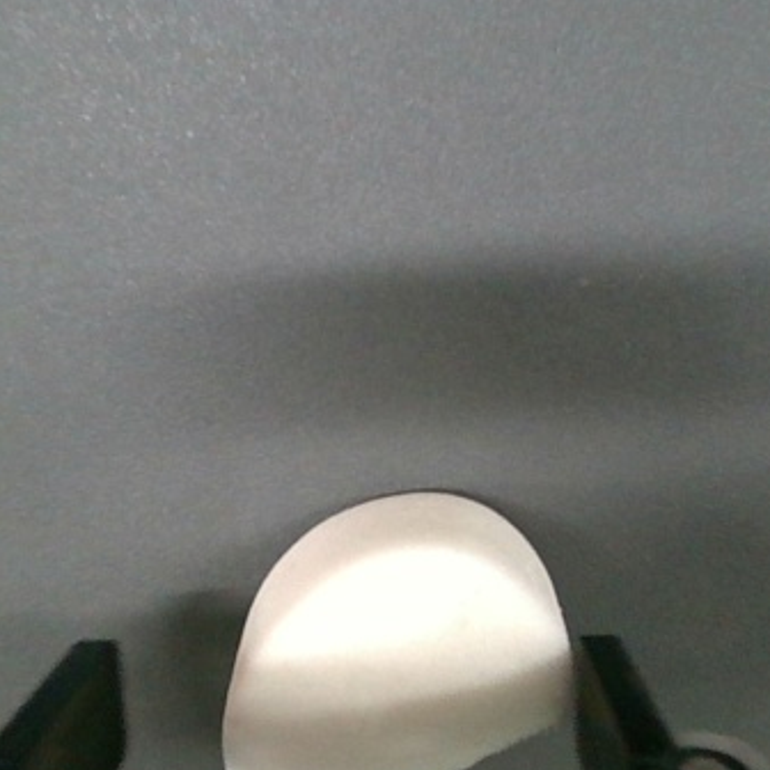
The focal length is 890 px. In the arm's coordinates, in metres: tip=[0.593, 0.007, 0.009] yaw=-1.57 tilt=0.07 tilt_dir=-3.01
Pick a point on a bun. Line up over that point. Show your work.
Bun: at (390, 661)
Going straight down, the gripper lands at: (352, 705)
Gap right in the image ≈ 0.008 m
Gap up in the image ≈ 0.020 m
Image right, in the arm's axes = (cos(yaw), sin(yaw)) = (cos(-1.57), sin(-1.57)) = (0.001, -1.000)
Image up, in the arm's axes = (-sin(yaw), cos(yaw)) = (1.000, 0.001)
Move = gap right × image right + gap up × image up = 0.008 × (0.001, -1.000) + 0.020 × (1.000, 0.001) = (0.020, -0.008) m
Target = tip + move = (0.593, 0.007) + (0.020, -0.008) = (0.613, -0.001) m
Distance to move = √(0.020² + (-0.008)²) = 0.022 m
Already lined up (within 0.02 m)? 0.022 ≥ 0.02, so no
